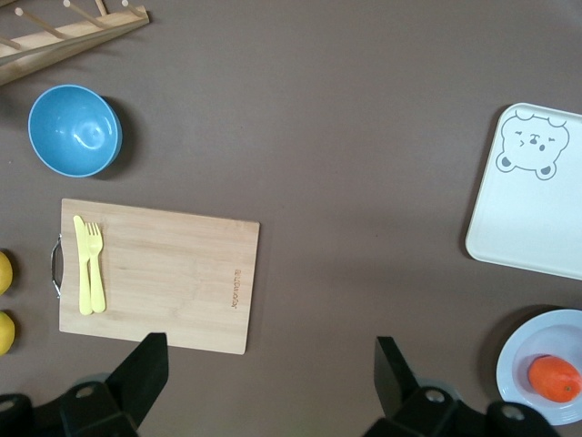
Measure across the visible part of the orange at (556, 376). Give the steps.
Actual span ≈ 6.8 cm
Edges: (546, 397), (564, 361)
Span in pixels = √((564 - 546)² + (397 - 361)²) = 40 px
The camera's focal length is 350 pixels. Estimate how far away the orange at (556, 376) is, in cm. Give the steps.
Depth = focal length · actual span / span in pixels = 350 · 6.8 / 40 = 59.5 cm
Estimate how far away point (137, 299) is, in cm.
60.8
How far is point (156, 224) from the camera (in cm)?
58.7
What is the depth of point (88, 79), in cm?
56.2
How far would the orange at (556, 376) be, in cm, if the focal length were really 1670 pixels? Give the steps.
Depth = focal length · actual span / span in pixels = 1670 · 6.8 / 40 = 283.9 cm
